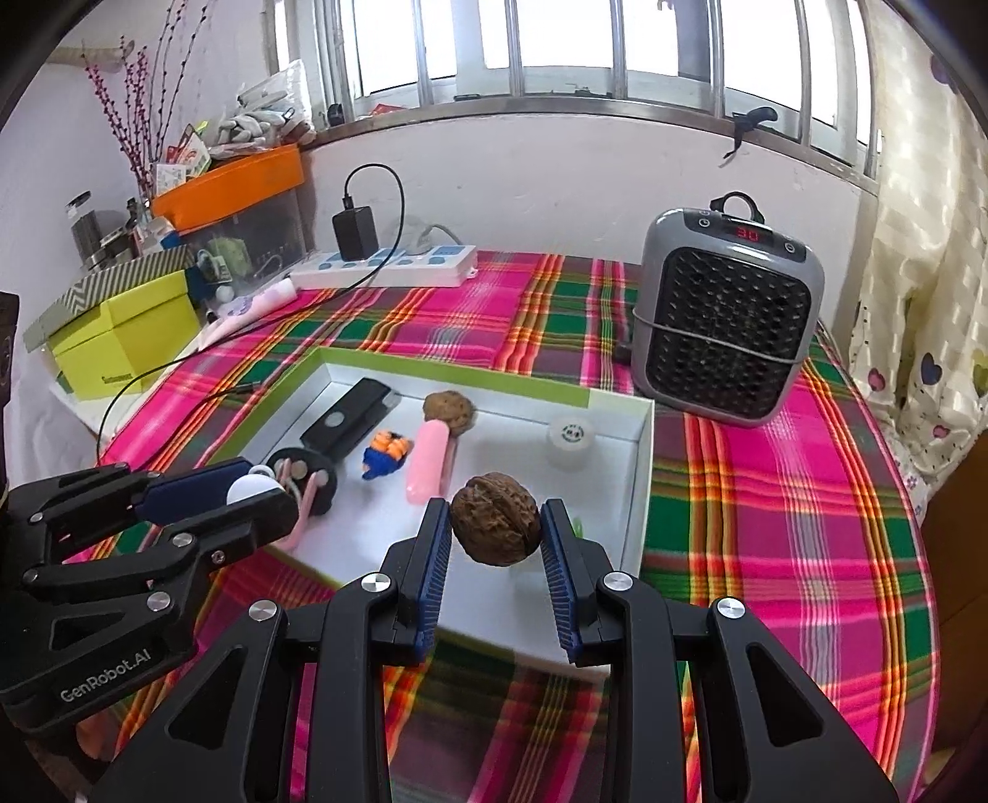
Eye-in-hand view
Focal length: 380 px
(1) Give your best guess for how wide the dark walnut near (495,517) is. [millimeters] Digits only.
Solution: 26
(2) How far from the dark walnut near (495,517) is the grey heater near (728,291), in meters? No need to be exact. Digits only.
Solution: 0.17
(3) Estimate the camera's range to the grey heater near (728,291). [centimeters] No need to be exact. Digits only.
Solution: 17
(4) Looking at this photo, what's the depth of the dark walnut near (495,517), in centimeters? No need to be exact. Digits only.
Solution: 11
